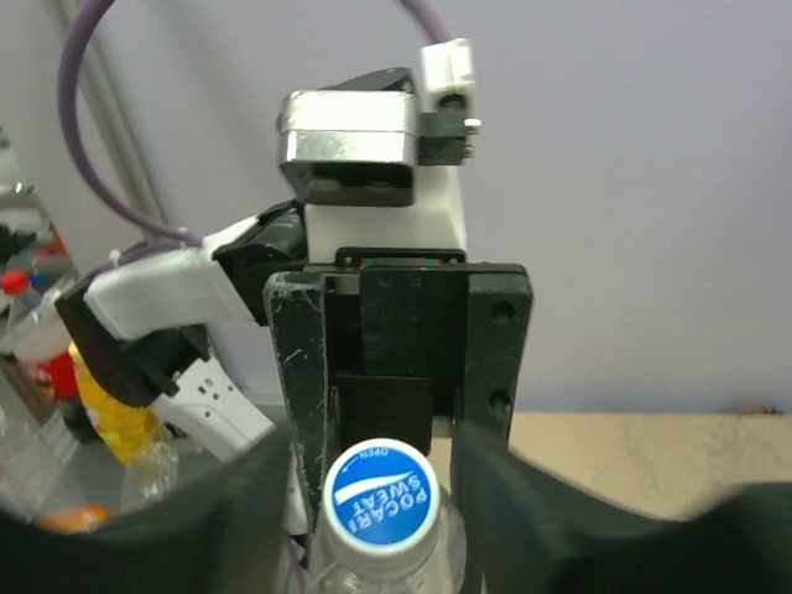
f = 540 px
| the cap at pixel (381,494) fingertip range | 1.6 centimetres |
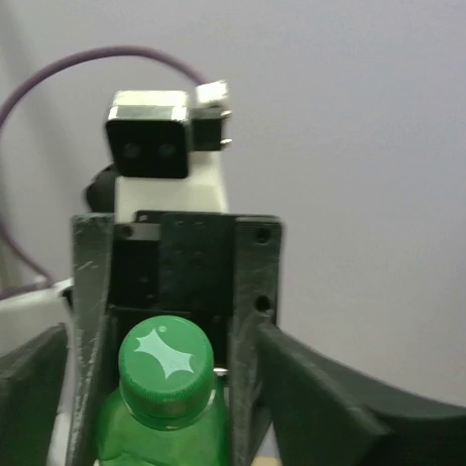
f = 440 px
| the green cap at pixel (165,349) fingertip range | 0.6 centimetres |
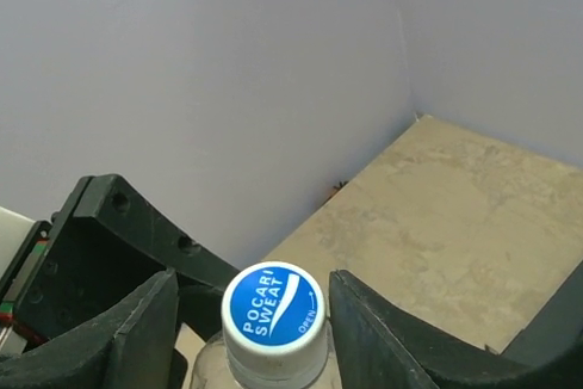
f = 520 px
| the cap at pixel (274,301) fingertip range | 0.8 centimetres |
